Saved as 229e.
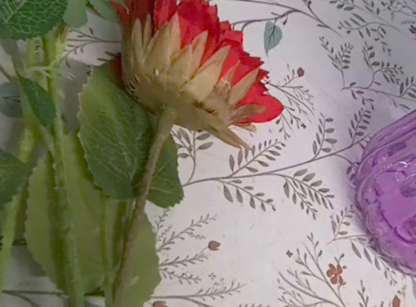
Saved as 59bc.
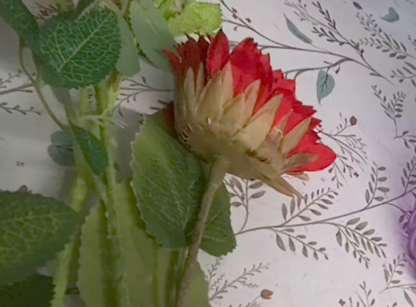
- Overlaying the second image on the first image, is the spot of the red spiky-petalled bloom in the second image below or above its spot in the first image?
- Below.
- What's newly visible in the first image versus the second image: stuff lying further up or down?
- Down.
